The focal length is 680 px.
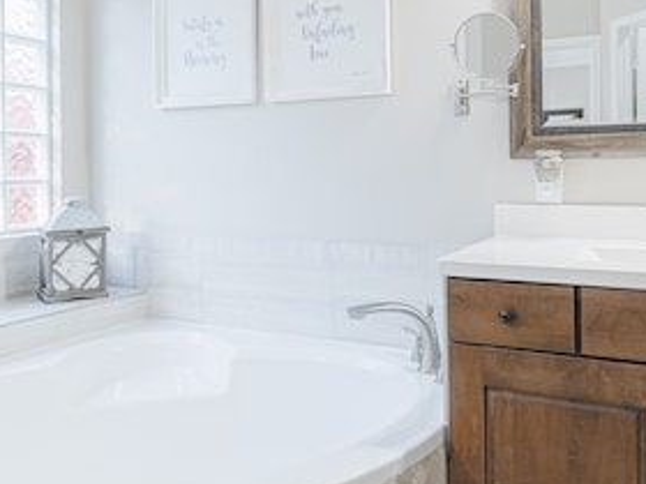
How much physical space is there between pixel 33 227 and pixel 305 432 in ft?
4.64

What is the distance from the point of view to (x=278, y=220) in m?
2.45

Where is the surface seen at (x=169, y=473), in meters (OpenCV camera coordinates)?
(-0.45, 0.68, 2.13)

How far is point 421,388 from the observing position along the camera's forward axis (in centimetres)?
189

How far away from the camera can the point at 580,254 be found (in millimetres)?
1695

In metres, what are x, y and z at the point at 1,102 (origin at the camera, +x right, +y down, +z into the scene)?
(-1.22, -0.54, 2.63)

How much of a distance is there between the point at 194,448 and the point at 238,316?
0.52 metres

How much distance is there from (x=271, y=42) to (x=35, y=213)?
3.96 ft

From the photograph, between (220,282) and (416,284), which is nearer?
(416,284)

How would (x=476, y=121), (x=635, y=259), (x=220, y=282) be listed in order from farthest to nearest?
1. (x=220, y=282)
2. (x=476, y=121)
3. (x=635, y=259)

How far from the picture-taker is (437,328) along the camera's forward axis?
210 cm

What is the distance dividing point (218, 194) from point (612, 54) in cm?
146

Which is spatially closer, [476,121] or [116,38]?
[476,121]

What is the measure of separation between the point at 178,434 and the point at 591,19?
1.76 meters

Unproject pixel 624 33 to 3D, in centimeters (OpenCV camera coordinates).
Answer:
(84, -58, 180)

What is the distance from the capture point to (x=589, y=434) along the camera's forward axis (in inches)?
58.3

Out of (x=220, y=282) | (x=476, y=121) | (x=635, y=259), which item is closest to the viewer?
(x=635, y=259)

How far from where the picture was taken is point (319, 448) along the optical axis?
2079mm

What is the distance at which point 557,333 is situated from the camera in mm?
1504

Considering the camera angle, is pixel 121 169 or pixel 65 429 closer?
pixel 65 429

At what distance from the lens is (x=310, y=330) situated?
7.92ft

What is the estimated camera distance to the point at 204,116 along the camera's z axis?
259cm

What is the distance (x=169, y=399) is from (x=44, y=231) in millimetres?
826
